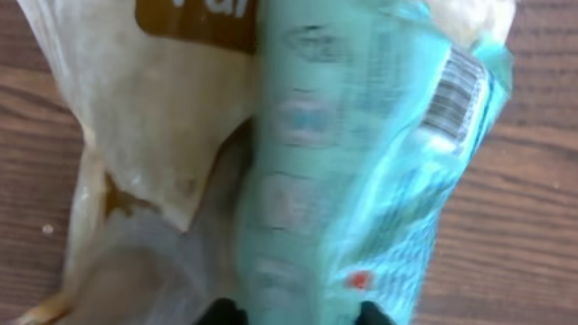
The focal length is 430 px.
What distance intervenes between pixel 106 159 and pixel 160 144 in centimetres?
2.1

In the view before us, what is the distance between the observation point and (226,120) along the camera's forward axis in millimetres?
140

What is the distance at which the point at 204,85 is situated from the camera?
5.51 inches

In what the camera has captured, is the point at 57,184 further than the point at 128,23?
Yes

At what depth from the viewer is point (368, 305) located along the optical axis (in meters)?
0.088

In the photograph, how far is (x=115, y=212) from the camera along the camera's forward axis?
150 millimetres

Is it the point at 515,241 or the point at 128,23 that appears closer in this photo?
the point at 128,23

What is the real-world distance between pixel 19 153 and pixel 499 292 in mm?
192

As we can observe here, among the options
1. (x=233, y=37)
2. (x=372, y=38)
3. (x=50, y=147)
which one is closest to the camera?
(x=372, y=38)

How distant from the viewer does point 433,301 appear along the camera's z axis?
6.80 inches

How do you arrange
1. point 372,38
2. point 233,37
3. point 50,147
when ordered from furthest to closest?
point 50,147 → point 233,37 → point 372,38

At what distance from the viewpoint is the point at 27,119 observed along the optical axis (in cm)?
15.3

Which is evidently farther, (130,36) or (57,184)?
(57,184)

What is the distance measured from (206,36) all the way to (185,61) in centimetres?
1.1

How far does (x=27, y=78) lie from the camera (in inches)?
5.86

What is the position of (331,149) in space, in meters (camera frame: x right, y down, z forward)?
(0.009, -0.003, 0.096)

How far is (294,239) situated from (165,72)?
77mm

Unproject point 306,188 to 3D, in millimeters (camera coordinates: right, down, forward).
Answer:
(4, 6, 95)

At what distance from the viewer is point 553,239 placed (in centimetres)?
16.3

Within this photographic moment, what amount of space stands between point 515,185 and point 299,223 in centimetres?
10.3

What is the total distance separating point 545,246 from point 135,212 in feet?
0.505

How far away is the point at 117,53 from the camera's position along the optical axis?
0.141 metres

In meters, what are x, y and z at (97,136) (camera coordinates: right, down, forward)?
(-0.065, -0.009, 0.147)
